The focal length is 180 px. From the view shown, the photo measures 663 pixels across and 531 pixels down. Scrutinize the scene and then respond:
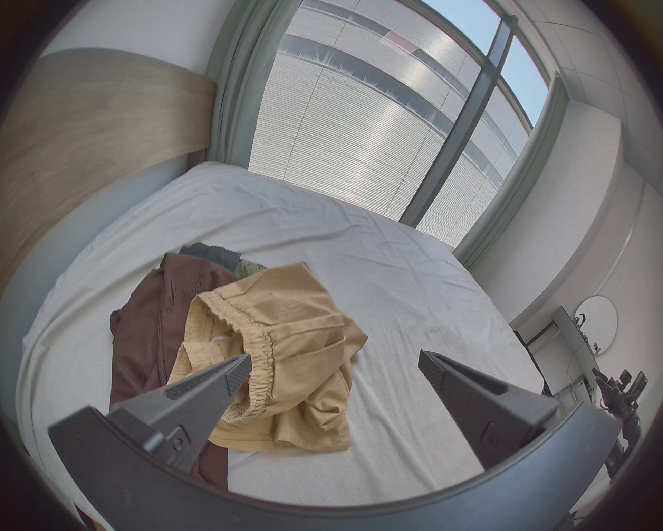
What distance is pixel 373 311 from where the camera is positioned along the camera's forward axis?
1.558ft

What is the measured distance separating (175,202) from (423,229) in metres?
1.741

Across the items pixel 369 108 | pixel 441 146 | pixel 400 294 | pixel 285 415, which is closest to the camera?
pixel 285 415

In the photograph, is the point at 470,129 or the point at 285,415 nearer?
the point at 285,415

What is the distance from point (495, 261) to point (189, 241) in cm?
243.4

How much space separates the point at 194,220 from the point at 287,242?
0.295 m

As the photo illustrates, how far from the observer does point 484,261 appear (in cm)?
163.9

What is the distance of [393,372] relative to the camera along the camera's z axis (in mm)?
351

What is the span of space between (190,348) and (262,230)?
17.21 inches

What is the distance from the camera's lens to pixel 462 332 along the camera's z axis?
550 millimetres

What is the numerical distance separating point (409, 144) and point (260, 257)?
4.465 ft

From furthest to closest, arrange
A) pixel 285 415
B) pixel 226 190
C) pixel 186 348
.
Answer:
pixel 226 190 > pixel 285 415 > pixel 186 348

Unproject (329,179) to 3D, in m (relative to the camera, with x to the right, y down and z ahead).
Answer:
(-0.008, -0.623, 1.208)

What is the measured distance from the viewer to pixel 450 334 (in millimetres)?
518

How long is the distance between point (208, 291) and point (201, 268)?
0.049 m

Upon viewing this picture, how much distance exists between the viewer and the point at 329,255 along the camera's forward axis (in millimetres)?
590

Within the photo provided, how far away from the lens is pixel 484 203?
4.682 feet

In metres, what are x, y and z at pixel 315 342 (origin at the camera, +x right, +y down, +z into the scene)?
(-0.018, 0.090, 0.202)

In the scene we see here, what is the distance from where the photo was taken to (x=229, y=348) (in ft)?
0.645

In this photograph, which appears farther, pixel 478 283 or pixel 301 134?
pixel 478 283

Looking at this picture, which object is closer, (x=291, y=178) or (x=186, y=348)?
(x=186, y=348)

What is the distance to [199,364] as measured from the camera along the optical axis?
161mm

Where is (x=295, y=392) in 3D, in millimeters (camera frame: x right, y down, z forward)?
(-40, 142, 173)
